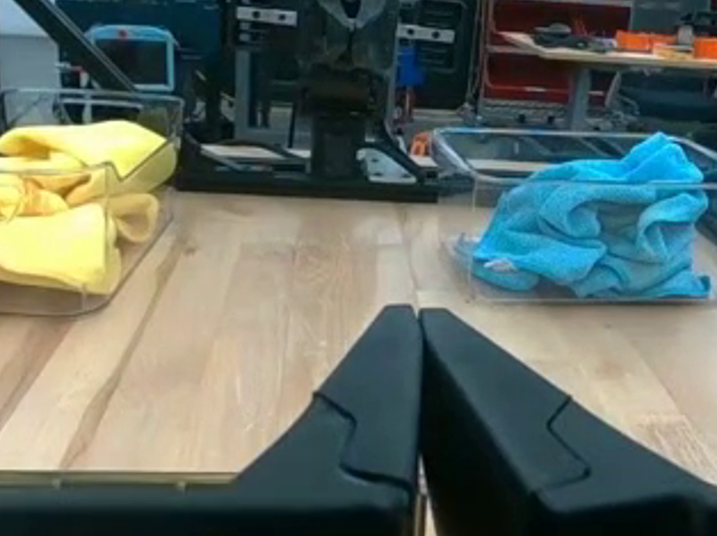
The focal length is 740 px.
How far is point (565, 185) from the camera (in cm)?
56.0
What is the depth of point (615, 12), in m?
3.75
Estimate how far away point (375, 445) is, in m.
0.07
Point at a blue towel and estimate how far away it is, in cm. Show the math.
Location: (592, 226)
Edges: (494, 215), (699, 215)
Apparent size = 699 − 494 = 205 px
True size ≈ 15.4 cm
Distance = focal length × true size ÷ apparent size = 740 × 15.4 ÷ 205 = 55.6 cm
